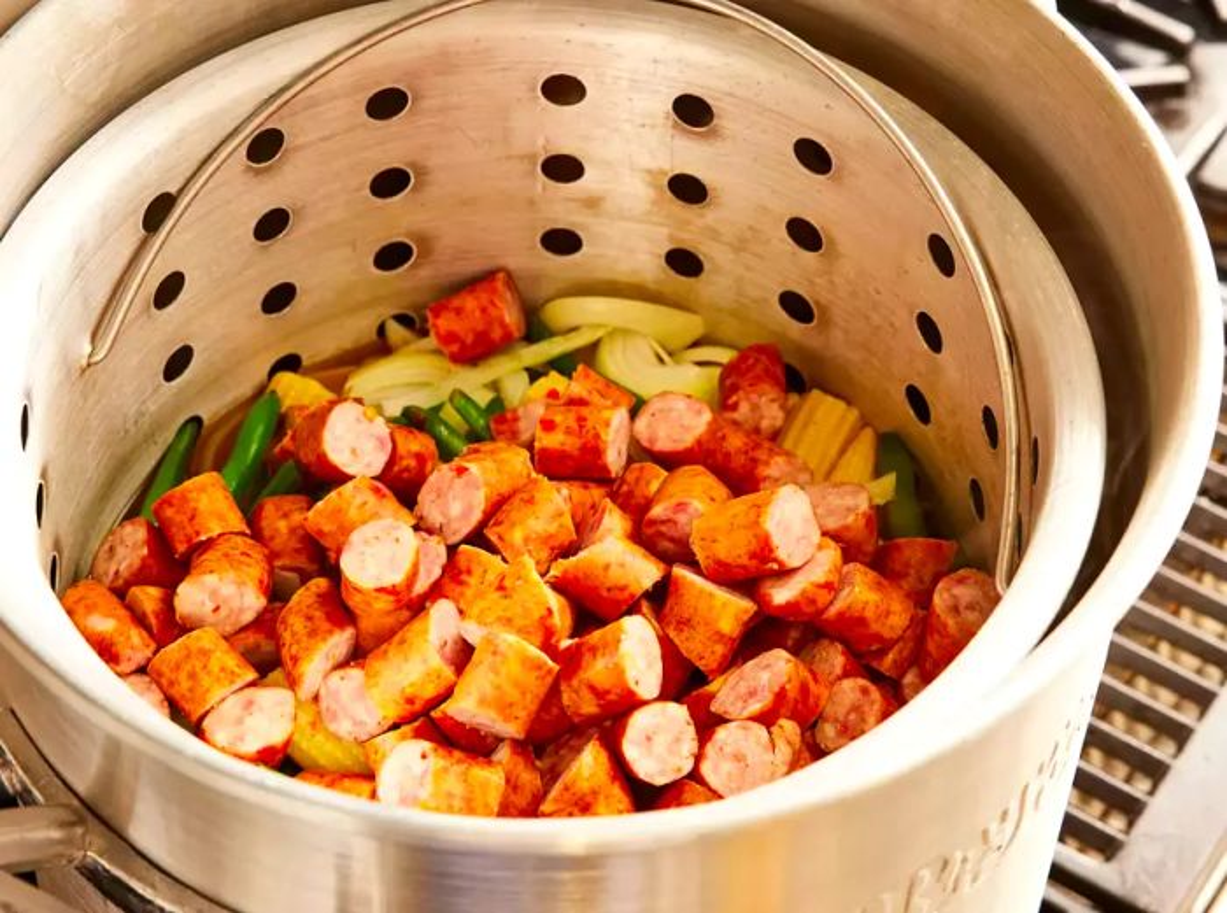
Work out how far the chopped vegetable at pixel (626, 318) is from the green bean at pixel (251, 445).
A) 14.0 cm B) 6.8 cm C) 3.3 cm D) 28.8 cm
A
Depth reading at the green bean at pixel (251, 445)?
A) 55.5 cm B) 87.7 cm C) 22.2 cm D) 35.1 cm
B
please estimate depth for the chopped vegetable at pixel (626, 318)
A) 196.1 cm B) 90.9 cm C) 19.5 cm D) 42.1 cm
B
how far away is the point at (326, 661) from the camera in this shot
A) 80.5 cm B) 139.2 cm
A
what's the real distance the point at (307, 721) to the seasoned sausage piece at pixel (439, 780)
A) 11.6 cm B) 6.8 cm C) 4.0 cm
B
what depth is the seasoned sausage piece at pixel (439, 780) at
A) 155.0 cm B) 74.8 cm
B
